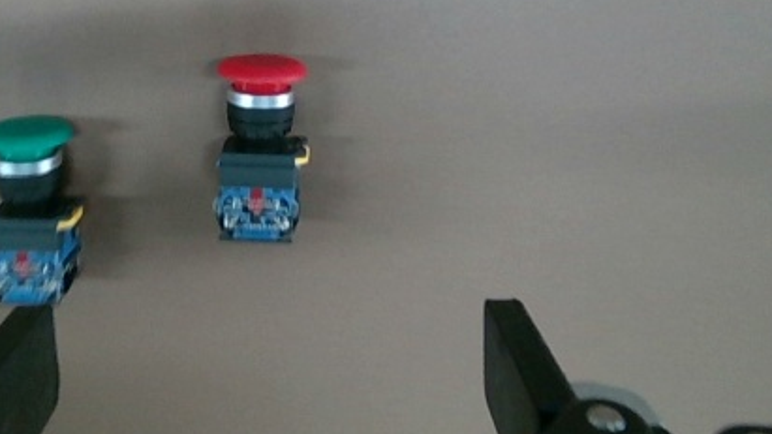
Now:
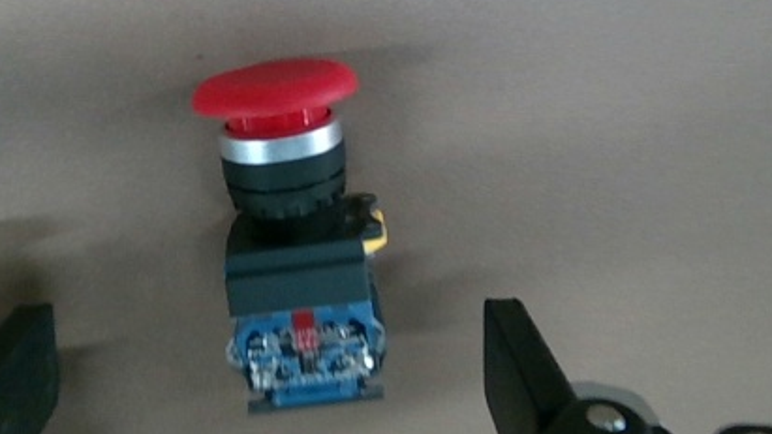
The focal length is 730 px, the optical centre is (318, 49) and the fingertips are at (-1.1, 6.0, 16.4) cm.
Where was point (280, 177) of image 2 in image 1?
[257, 116]
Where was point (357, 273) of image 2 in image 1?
[290, 174]
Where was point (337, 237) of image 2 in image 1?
[282, 153]
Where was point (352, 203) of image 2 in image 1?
[293, 139]
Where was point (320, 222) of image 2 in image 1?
[274, 143]
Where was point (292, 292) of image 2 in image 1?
[253, 178]
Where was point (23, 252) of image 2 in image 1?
[102, 138]
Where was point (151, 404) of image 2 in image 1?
[160, 235]
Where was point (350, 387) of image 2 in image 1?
[275, 234]
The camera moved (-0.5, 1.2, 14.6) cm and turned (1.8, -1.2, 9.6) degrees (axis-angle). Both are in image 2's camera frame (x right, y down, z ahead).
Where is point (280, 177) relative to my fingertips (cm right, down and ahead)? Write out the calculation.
Same point in image 1: (257, 116)
Lens distortion: small, but there's too little parallax to triangulate reliably
Depth by eye ≈ 16.9 cm
Right of the camera = (x − centre x) × depth ÷ focal length = (280 − 318) × 16.9 ÷ 730 = -0.9 cm
Down from the camera = (y − centre y) × depth ÷ focal length = (177 − 49) × 16.9 ÷ 730 = 3.0 cm
From the fingertips = (right, down, depth) − fingertips = (-0.9, 3.0, 16.9) − (-1.1, 6.0, 16.4) = (0.2, -3.0, 0.5) cm
Is that point where the fingertips would close? no
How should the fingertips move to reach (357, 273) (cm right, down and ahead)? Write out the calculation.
Same point in image 1: (290, 174)
Lens distortion: small
Without the rotation = (290, 174) rotated by (-1.8, 1.2, -9.6) degrees = (328, 199)
Parallax in y = 199 − 273 = -74 px
Pixels from centre = 199 − 49 = 150 px
Depth = (focal length × move down − pixels from centre × move ahead) ÷ parallax = (730 × 1.2 − 150 × 14.6) ÷ (-74) = (876 − 2190) ÷ (-74) = -1314 ÷ (-74) = 17.8 cm
Right of the camera = (x − centre x) × depth ÷ focal length = (357 − 318) × 17.8 ÷ 730 = 1.0 cm
Down from the camera = (y − centre y) × depth ÷ focal length = (273 − 49) × 17.8 ÷ 730 = 5.5 cm
From the fingertips = (right, down, depth) − fingertips = (1.0, 5.5, 17.8) − (-1.1, 6.0, 16.4) = (2.1, -0.5, 1.4) cm
Is that point where the fingertips would close? maybe
